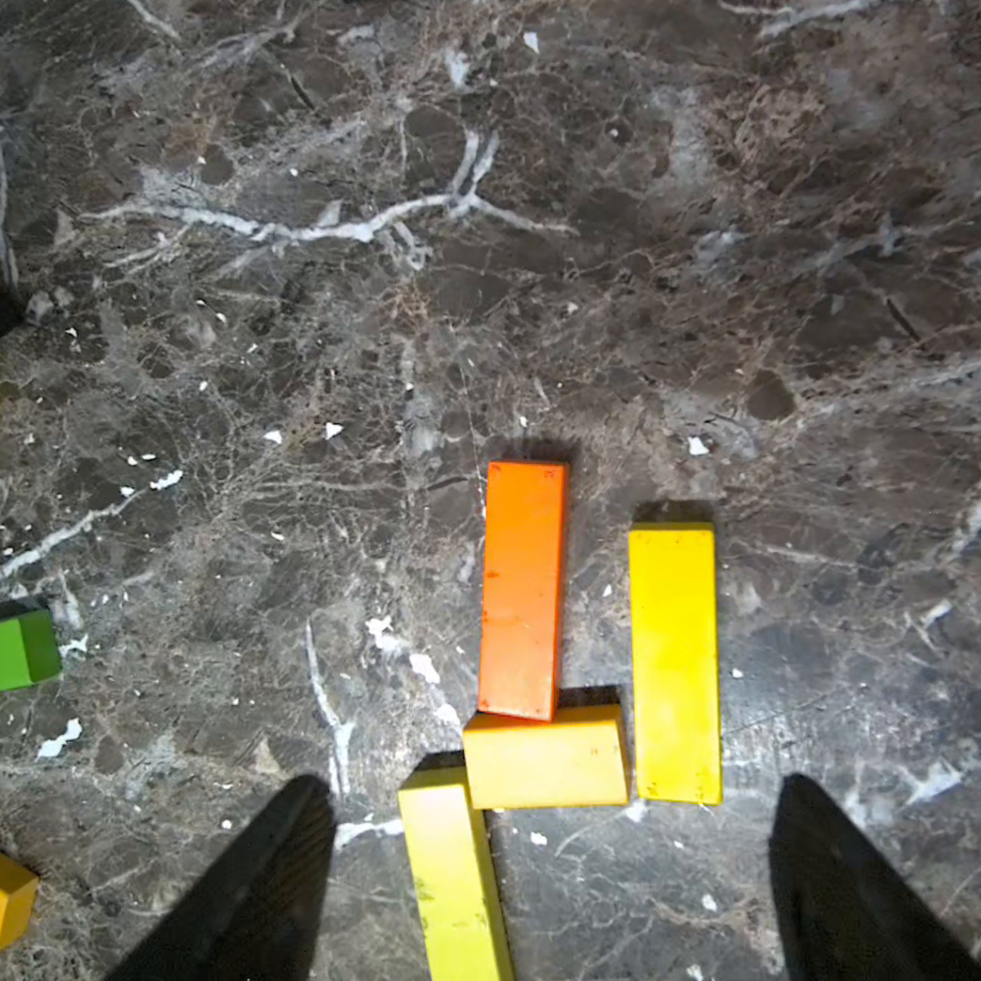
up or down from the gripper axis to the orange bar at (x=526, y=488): Down
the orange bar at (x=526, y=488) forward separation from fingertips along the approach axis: 139 mm
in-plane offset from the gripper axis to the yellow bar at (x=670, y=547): Right 42 mm, down 44 mm
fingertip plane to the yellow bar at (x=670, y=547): 121 mm
